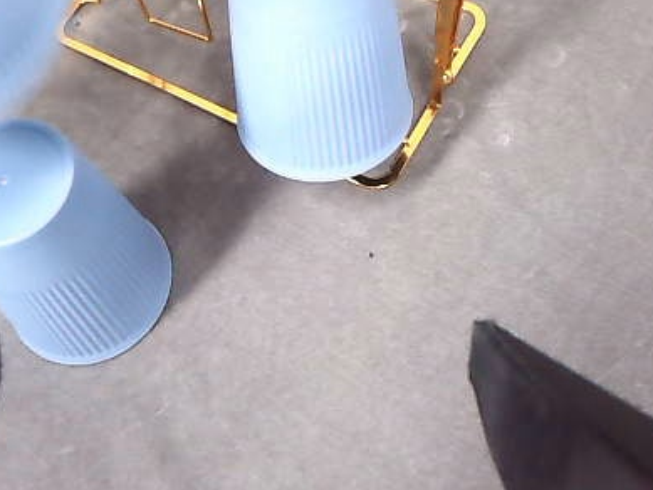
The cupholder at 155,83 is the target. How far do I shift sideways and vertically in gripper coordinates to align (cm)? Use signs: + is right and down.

(-4.6, +4.0)

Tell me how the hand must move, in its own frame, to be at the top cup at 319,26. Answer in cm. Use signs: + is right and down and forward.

(+3.1, -2.0, +17.3)

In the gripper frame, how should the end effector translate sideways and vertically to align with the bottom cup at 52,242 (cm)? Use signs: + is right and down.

(-6.9, +5.7)

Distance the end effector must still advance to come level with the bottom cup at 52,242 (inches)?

5.9

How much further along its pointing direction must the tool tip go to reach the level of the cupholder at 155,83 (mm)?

317

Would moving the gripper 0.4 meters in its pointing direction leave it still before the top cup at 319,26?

no

